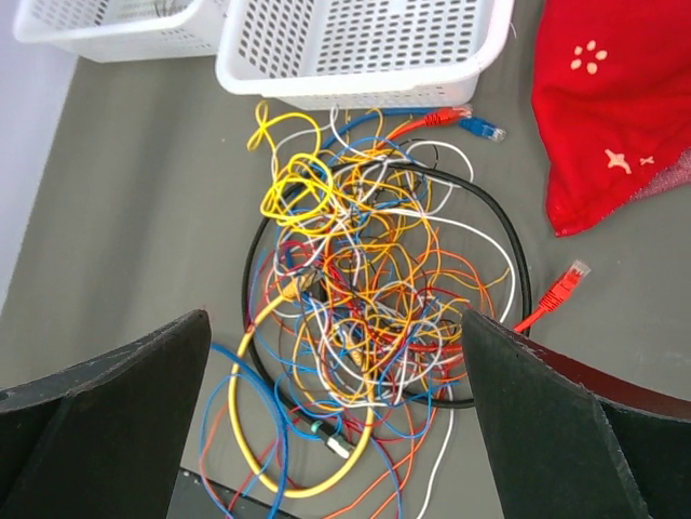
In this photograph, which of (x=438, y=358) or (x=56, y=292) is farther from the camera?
(x=56, y=292)

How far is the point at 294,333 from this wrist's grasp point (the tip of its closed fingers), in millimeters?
286

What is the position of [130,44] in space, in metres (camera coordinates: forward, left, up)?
(0.537, 0.277, 0.280)

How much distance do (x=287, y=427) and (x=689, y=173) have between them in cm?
40.0

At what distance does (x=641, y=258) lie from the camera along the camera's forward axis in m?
0.326

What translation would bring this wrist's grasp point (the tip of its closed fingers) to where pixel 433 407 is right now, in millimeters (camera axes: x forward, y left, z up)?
(213, -79, -103)

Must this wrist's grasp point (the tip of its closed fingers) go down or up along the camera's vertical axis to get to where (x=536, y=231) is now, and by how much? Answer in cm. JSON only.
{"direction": "up", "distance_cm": 4.7}

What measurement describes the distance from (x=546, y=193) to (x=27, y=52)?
0.807 metres

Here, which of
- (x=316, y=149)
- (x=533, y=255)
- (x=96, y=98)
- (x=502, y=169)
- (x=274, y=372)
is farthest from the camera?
(x=96, y=98)

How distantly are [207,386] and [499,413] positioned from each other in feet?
1.324

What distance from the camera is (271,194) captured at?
1.374 feet

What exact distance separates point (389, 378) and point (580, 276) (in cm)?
17.7

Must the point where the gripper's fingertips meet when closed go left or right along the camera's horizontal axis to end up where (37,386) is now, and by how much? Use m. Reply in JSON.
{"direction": "left", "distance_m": 0.056}

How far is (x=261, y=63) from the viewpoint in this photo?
43.6 cm

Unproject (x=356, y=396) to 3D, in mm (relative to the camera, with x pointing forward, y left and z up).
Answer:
(367, -10, -115)

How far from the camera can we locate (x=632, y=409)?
67mm

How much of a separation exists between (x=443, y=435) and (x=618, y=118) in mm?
292

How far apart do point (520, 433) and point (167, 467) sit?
0.302 feet

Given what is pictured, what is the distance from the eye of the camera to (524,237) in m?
0.363

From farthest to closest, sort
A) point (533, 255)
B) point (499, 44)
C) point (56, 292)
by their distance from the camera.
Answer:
1. point (56, 292)
2. point (533, 255)
3. point (499, 44)

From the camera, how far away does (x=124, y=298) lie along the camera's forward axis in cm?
53.3

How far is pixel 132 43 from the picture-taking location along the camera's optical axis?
1.743 ft

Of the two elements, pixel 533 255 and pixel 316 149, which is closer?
pixel 533 255

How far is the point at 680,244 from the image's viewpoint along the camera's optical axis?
318 millimetres

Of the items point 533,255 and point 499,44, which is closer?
point 499,44

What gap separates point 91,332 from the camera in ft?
1.787

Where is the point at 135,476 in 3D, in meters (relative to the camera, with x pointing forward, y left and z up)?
(0.095, 0.048, -0.048)
